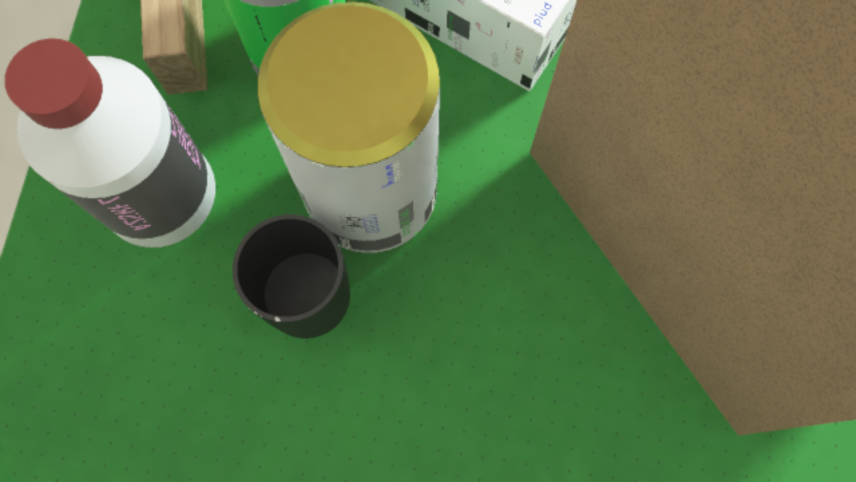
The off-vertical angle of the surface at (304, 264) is 90°.
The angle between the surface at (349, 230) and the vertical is 0°.
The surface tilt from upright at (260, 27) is 0°.
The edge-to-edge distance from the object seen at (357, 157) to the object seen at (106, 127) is 45 mm.
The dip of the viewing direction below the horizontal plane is 74°.
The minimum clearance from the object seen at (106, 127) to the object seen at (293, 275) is 42 mm.
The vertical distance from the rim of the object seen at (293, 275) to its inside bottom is 50 mm.
